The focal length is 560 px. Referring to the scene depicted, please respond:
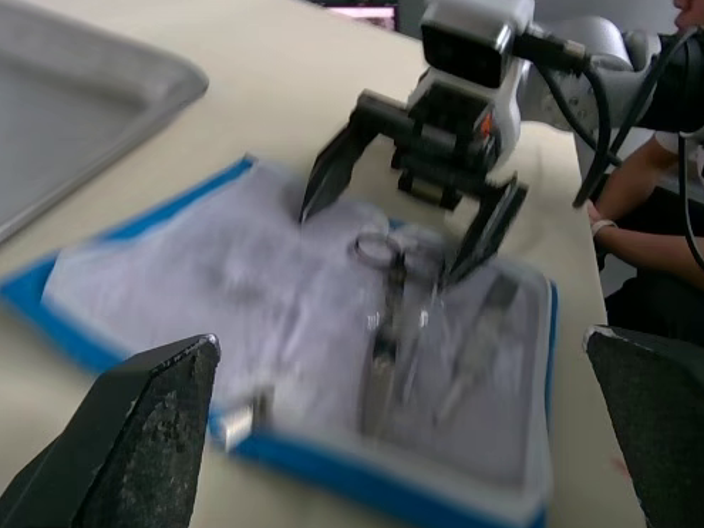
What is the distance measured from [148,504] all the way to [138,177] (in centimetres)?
22.6

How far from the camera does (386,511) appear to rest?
0.517 feet

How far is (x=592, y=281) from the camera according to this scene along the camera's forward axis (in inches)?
12.31

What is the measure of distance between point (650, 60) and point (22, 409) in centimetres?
35.9

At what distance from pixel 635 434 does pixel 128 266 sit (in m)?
0.179

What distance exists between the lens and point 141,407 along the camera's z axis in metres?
0.068

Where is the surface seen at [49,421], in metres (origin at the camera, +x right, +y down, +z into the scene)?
(-0.084, 0.044, 0.151)

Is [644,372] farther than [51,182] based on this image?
No

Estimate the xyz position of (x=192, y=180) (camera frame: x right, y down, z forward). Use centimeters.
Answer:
(-7.9, -4.2, 28.0)

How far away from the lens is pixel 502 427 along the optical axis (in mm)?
195

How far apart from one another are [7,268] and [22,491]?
161mm

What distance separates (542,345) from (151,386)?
20.2 centimetres

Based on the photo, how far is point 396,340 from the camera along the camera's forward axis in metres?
0.218

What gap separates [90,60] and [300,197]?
184mm

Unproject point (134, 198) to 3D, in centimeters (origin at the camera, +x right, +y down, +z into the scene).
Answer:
(-9.8, -3.0, 25.3)

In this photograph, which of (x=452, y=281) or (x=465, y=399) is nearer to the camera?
(x=465, y=399)

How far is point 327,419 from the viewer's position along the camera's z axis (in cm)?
17.9

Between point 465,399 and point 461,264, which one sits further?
point 461,264

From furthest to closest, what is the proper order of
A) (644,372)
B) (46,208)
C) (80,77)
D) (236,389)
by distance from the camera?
1. (80,77)
2. (46,208)
3. (236,389)
4. (644,372)

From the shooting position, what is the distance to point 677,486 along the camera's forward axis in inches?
2.87

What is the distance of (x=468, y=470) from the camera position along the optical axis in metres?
0.176

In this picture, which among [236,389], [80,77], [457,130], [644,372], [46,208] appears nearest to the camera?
[644,372]

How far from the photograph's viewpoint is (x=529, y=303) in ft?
0.867
